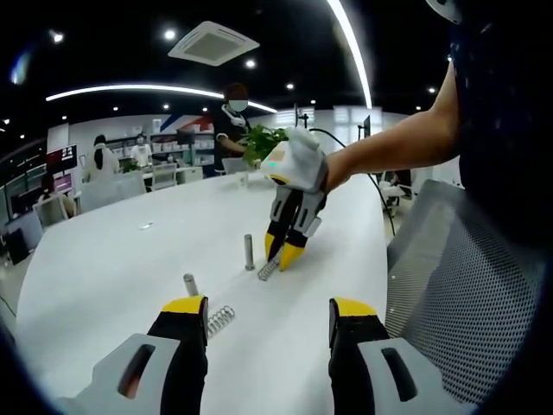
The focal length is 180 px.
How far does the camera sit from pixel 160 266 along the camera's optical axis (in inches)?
10.80

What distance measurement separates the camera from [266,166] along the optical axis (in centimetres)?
23.3

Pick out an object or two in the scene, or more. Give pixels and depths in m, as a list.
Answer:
- potted plant (259, 142): 0.832 m

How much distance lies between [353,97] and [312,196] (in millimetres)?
4993

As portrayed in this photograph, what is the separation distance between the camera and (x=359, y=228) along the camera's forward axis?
1.401ft

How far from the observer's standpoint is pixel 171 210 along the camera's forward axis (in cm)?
60.2

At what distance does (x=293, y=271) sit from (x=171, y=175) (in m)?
3.14

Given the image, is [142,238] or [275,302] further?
[142,238]

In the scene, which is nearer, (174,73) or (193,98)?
(174,73)

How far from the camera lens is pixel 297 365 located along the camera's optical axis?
0.13m

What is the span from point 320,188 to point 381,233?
262 millimetres

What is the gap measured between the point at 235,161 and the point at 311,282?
1.43 metres

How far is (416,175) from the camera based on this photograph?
3.37 meters

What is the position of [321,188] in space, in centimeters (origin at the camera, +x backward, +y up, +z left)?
(-25.0, 3.6, -7.0)

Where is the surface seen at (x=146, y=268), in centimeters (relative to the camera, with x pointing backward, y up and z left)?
(-26.5, -9.8, 23.0)

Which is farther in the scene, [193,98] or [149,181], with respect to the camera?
[193,98]

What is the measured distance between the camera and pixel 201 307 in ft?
0.29

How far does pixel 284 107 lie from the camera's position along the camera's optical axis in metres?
4.83
